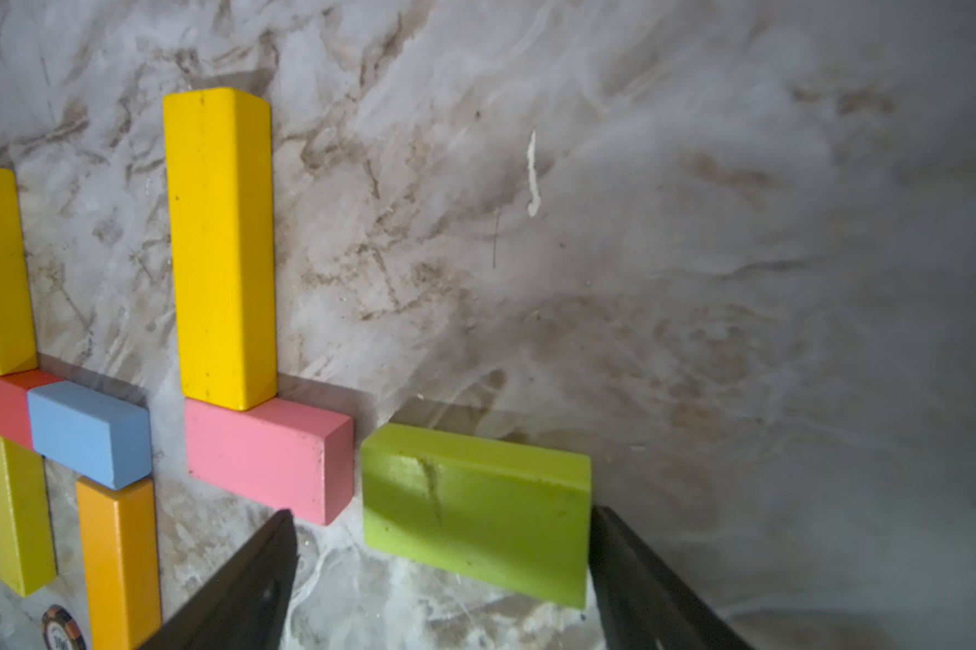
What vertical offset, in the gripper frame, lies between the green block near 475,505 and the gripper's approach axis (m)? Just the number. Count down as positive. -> -0.008
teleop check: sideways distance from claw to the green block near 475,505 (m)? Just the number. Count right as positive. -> 0.007
